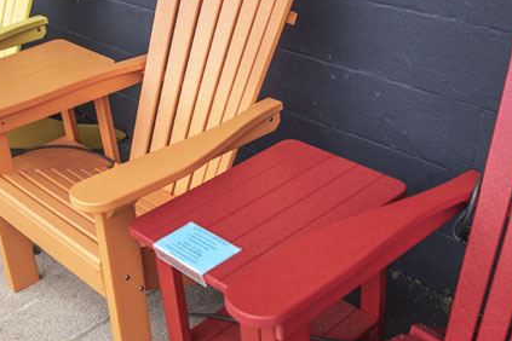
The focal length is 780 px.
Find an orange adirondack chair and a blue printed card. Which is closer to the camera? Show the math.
Orange adirondack chair: pixel (168, 128), depth ≈ 194.0 cm
Blue printed card: pixel (195, 249), depth ≈ 136.2 cm
Comparison: 136.2 < 194.0
Answer: blue printed card
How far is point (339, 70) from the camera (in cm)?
192.0
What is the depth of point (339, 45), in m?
1.89
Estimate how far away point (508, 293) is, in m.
1.38
